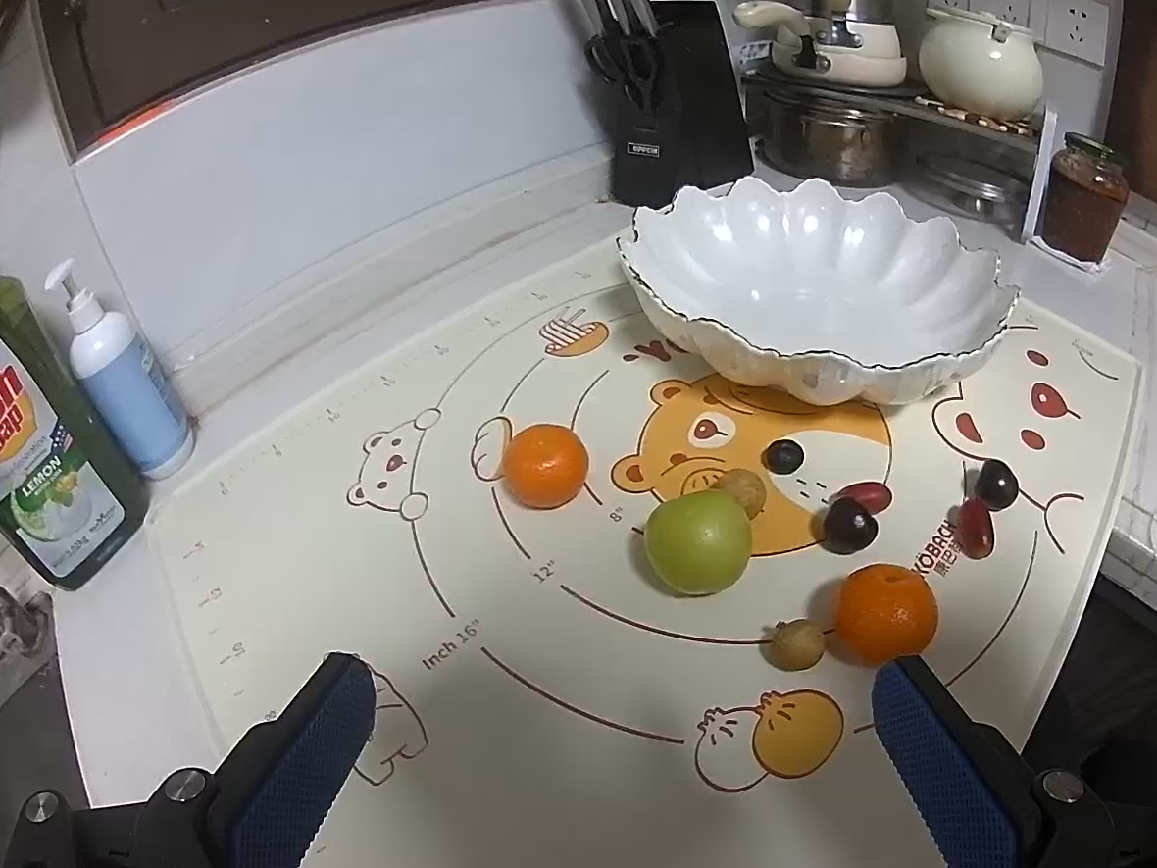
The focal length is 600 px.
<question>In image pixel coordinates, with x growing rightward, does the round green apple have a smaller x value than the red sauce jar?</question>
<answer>yes</answer>
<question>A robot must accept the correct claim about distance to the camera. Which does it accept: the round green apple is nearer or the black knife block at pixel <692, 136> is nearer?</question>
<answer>the round green apple is nearer</answer>
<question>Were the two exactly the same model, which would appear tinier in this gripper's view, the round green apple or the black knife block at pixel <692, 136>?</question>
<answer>the black knife block</answer>
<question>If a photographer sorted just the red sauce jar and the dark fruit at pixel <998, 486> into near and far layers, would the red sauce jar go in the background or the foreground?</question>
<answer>the background</answer>
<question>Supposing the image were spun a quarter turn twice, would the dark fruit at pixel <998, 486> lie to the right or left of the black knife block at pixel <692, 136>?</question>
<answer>left</answer>
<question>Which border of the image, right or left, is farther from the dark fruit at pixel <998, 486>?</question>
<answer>left</answer>
